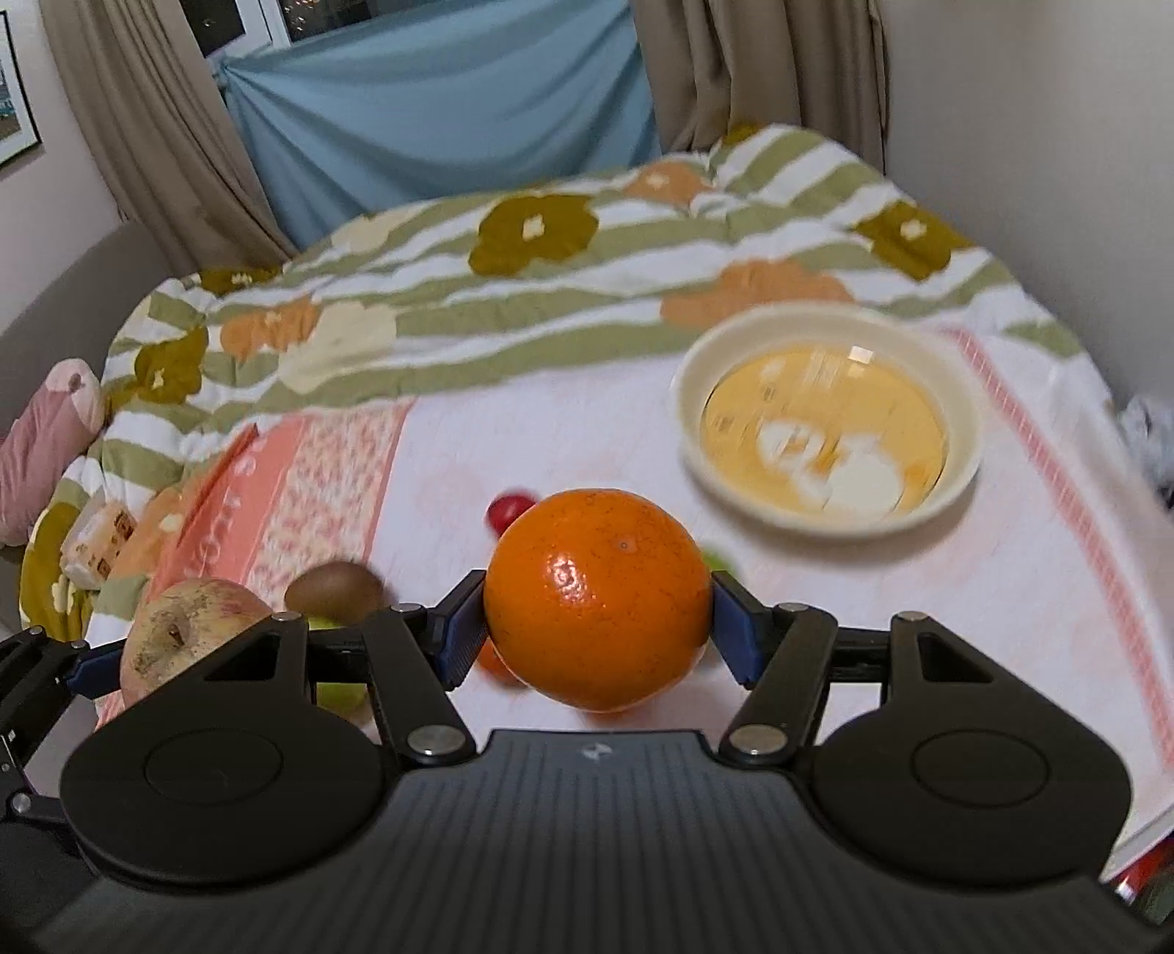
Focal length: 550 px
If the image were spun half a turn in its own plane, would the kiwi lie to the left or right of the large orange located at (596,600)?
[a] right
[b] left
a
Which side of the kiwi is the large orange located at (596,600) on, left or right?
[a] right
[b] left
a
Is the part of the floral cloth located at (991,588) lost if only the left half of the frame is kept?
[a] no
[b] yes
b
